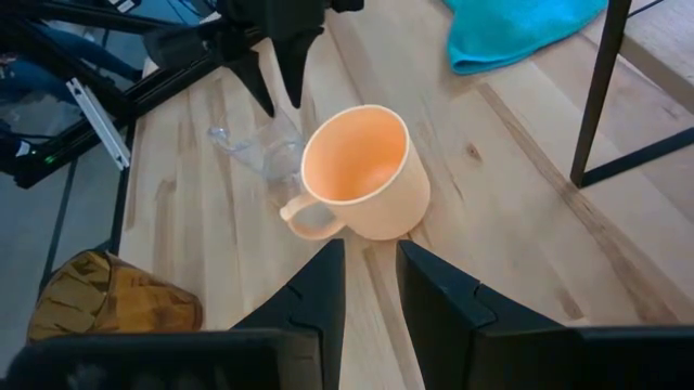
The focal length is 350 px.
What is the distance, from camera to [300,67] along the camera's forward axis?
32.4cm

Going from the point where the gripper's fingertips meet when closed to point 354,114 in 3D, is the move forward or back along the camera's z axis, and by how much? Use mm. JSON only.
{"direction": "forward", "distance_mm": 170}

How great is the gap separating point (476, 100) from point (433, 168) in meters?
0.084

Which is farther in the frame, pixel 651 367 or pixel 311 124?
pixel 311 124

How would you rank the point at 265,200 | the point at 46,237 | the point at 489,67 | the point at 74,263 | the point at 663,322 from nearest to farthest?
the point at 663,322 → the point at 74,263 → the point at 489,67 → the point at 265,200 → the point at 46,237

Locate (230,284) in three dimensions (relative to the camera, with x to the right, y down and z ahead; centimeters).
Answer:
(-11.8, 9.1, 36.4)

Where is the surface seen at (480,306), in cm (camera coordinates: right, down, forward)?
(2.6, 2.1, 6.7)

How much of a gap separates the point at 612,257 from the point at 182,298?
365mm

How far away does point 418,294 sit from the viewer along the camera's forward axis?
0.290 feet

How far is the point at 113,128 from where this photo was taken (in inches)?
22.22

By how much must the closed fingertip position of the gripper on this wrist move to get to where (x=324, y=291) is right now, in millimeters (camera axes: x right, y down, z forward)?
(-15, 1, -38)

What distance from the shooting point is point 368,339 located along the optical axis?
0.281 meters

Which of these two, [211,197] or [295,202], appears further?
[211,197]

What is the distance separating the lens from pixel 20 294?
205.0 cm

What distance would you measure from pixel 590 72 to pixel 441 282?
1.079 ft

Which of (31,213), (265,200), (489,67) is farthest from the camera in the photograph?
(31,213)

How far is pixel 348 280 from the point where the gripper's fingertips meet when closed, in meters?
0.211

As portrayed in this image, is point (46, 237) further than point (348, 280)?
Yes

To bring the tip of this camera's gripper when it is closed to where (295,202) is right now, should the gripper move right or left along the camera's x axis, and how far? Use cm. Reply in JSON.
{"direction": "left", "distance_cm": 4.9}

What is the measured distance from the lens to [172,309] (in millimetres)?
329

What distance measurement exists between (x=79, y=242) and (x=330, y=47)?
2.225 metres

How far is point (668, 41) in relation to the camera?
14.2 cm

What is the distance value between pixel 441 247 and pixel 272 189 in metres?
0.203

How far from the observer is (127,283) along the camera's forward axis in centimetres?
28.8

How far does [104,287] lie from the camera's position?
289 mm

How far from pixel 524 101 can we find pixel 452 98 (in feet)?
0.219

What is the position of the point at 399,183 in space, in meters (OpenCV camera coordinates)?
(0.038, -0.008, 0.245)
